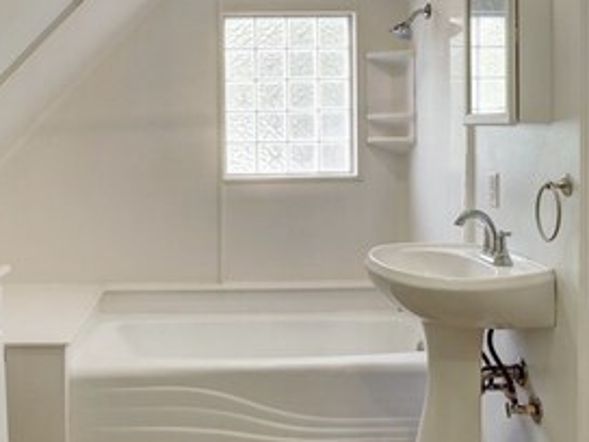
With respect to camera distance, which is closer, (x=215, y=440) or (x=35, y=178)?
(x=215, y=440)

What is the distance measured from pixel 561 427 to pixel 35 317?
81.5 inches

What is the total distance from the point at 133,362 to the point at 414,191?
1.71 meters

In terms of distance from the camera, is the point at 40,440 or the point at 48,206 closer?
the point at 40,440

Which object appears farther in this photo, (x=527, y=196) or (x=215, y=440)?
(x=215, y=440)

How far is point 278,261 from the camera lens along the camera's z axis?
3.50 meters

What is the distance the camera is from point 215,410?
261cm

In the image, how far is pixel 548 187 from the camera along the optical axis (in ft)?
6.28

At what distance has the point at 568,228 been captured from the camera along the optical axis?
6.20 feet

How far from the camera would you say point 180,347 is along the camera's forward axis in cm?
327

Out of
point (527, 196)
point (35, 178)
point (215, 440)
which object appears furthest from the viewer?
point (35, 178)

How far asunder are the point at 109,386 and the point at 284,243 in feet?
4.31

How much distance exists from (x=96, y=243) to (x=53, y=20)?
151cm

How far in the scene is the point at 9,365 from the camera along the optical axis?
7.83 feet

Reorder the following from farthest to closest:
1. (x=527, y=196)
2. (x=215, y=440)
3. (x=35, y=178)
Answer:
(x=35, y=178)
(x=215, y=440)
(x=527, y=196)

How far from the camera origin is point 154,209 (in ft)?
11.1

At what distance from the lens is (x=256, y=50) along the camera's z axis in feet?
11.2

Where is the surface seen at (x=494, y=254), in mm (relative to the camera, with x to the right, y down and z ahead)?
(644, 97, 2156)

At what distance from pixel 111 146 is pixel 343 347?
65.2 inches

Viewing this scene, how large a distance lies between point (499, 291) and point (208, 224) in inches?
73.5

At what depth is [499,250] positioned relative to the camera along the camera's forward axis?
2125 mm

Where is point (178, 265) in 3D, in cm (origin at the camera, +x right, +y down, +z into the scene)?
(-67, 24, 344)

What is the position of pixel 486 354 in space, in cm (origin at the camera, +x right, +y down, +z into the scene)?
(67, 47, 240)
